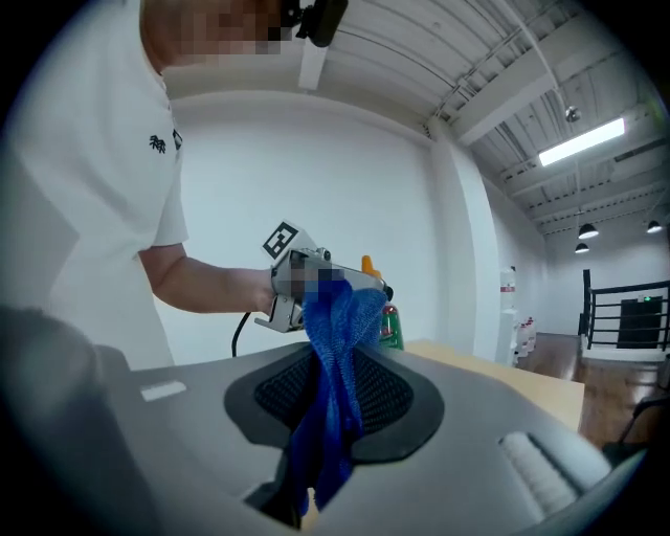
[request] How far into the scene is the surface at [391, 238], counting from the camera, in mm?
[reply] ~1060 mm
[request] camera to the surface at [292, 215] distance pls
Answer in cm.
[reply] ~90.4 cm
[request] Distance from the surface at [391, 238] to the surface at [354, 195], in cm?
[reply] ~38.7 cm
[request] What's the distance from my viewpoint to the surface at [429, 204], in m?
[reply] ~1.187 m
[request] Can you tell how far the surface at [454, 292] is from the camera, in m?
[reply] ~1.088 m
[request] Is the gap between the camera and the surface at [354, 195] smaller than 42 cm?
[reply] No
